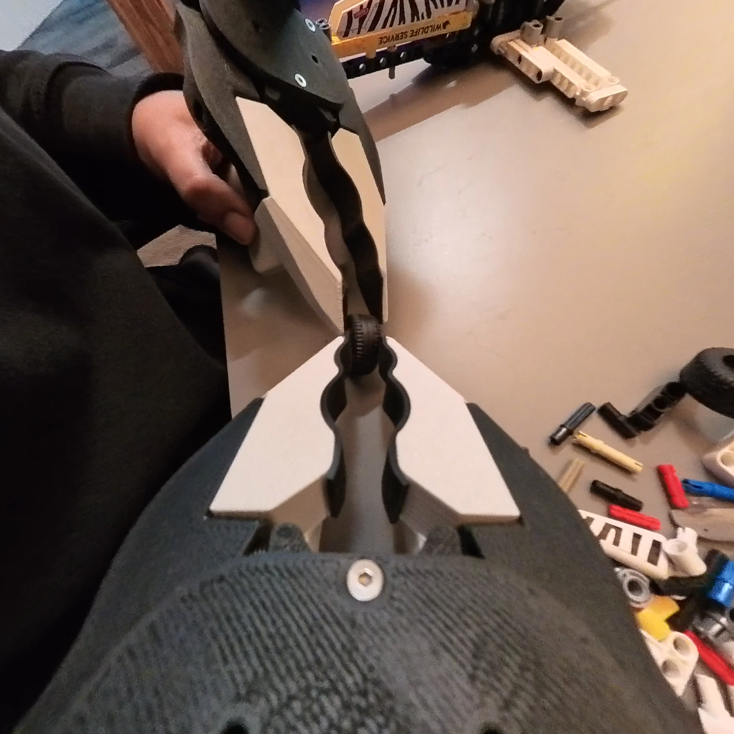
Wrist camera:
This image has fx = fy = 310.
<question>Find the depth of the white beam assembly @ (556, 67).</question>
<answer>20.0 cm</answer>
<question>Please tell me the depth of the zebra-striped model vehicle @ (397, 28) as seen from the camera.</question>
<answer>20.5 cm</answer>
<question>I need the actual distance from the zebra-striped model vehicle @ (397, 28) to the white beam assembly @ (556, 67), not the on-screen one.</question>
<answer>10.7 cm</answer>
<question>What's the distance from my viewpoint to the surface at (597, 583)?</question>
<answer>5.3 cm</answer>
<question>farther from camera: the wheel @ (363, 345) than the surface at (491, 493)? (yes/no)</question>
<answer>Yes</answer>
